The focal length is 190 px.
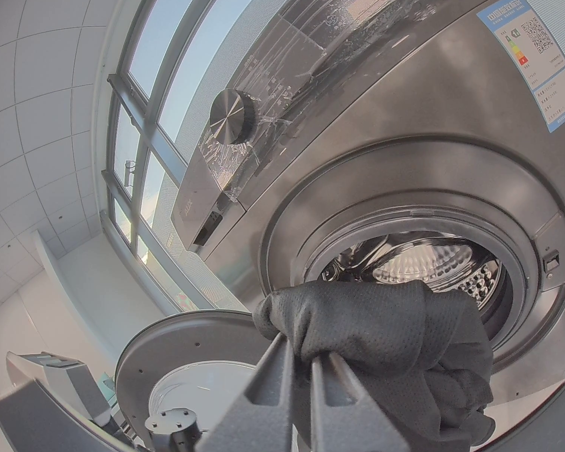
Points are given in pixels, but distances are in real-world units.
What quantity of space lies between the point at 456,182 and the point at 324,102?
0.446 feet

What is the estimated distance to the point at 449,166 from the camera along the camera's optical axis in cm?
12.7

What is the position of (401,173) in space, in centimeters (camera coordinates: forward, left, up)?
(15.2, -10.6, 4.8)

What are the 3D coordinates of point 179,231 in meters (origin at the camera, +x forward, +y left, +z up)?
(0.379, 0.212, -0.011)

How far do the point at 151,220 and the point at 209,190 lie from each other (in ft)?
8.753

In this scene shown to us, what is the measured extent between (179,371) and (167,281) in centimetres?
306.8

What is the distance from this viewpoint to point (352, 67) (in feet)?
0.402

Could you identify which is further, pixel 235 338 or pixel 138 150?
pixel 138 150

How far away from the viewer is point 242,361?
0.971ft

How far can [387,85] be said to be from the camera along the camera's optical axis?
0.119 metres

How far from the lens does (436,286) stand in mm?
442

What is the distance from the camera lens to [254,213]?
254mm

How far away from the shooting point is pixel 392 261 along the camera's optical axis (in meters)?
0.518

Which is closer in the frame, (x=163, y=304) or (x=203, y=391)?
(x=203, y=391)

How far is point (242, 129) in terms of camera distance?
18.5cm

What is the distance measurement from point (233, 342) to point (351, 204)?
0.289m

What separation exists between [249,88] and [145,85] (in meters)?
1.971

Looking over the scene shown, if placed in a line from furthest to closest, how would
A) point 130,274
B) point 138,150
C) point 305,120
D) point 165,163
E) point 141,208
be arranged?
1. point 130,274
2. point 141,208
3. point 138,150
4. point 165,163
5. point 305,120

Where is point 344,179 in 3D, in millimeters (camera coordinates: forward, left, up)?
(181, -60, 45)

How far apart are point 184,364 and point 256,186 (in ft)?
1.053

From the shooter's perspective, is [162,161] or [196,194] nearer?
[196,194]

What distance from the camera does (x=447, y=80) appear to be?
93 millimetres

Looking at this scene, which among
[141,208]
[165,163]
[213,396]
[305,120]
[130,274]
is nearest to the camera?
[305,120]
